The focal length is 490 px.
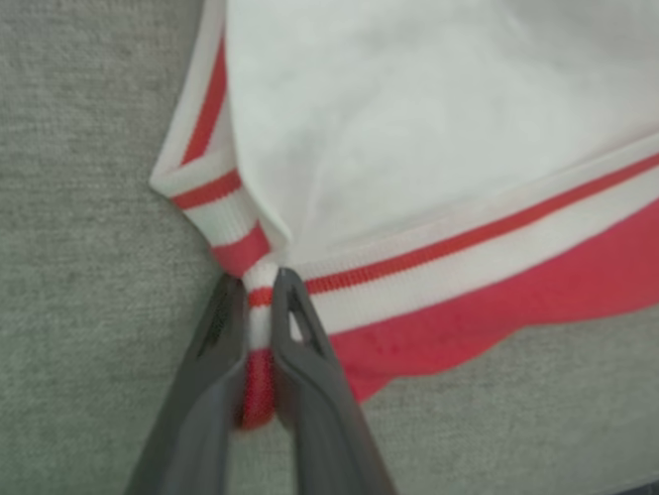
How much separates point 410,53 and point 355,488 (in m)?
0.085

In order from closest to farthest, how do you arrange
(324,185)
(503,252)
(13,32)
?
(13,32)
(324,185)
(503,252)

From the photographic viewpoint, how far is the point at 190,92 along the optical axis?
8.6cm

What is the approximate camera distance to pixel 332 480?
62 millimetres

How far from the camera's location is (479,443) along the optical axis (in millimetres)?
130

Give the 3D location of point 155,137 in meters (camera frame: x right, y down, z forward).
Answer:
(-0.032, -0.020, 0.085)

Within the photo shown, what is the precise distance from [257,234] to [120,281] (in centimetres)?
2.8

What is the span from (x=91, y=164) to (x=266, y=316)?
43 millimetres

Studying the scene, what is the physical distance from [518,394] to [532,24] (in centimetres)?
9.0

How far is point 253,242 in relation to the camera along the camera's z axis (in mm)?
96

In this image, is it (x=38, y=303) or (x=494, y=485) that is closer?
(x=38, y=303)

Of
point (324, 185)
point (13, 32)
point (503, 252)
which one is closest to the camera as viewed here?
point (13, 32)

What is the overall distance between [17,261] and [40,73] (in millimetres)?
33

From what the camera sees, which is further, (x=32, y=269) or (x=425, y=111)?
(x=425, y=111)

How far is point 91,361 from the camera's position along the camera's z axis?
0.085 m

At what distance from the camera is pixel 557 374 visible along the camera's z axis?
13.5 cm

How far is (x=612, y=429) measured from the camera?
145 millimetres

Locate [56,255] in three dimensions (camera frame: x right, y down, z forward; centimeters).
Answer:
(-4.9, 0.1, 8.1)

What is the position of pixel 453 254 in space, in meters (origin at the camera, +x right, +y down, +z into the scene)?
(0.028, 0.002, 0.118)

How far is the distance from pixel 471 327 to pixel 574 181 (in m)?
0.044

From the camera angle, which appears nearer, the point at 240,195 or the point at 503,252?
the point at 240,195

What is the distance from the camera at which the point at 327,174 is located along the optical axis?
0.328 ft

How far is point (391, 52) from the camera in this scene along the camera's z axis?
0.104m
